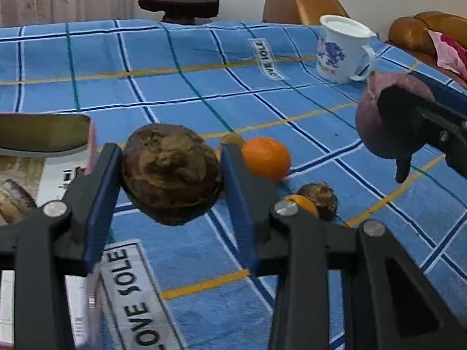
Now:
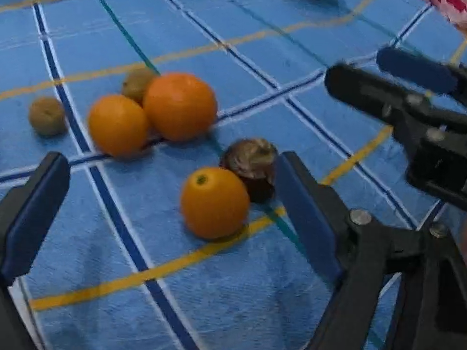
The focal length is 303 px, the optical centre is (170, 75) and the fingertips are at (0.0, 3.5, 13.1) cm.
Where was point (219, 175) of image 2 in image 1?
[301, 200]
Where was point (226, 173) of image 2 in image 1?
[305, 199]
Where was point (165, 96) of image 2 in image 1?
[256, 152]
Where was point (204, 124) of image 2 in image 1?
[282, 173]
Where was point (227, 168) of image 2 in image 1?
[305, 197]
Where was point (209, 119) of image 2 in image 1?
[286, 169]
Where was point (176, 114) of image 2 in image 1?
[265, 165]
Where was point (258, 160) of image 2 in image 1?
[322, 195]
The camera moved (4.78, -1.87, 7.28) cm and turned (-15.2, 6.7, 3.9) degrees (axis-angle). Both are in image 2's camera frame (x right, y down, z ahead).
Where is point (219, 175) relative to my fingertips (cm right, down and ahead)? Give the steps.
Same point in image 1: (301, 200)
Lens distortion: too large to triangulate
Estimated depth ≈ 13.1 cm
Right of the camera ≈ 2.2 cm
Down from the camera ≈ 4.6 cm
Offset = (right, down, depth) - fingertips = (2.2, 4.6, 13.1) - (0.0, 3.5, 13.1) = (2.2, 1.1, 0.0) cm
Between the fingers? maybe
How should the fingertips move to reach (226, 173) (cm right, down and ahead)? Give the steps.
Same point in image 1: (305, 199)
Lens distortion: too large to triangulate
Estimated depth ≈ 13.3 cm
Right of the camera ≈ 2.6 cm
Down from the camera ≈ 4.5 cm
Offset = (right, down, depth) - fingertips = (2.6, 4.5, 13.3) - (0.0, 3.5, 13.1) = (2.6, 1.0, 0.2) cm
Between the fingers? maybe
